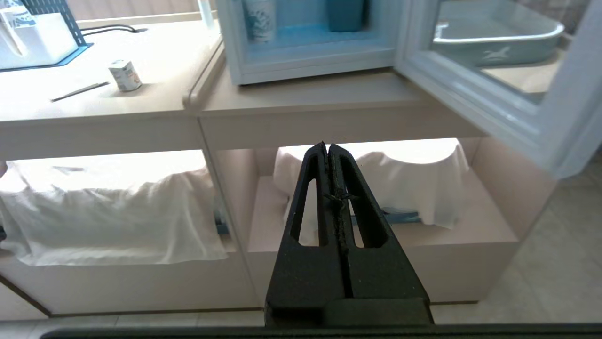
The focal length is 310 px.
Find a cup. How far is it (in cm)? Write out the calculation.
Location: (125, 75)
Edge pixels: (115, 80), (135, 70)
Apparent span = sqrt((135 - 115)^2 + (80 - 70)^2) = 22 px
Actual span: about 4.8 cm
Distance = focal length * actual span / apparent span = 310 * 4.8 / 22 = 67.6 cm
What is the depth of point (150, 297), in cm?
111.2
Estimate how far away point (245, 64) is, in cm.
61.2
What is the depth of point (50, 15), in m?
0.85
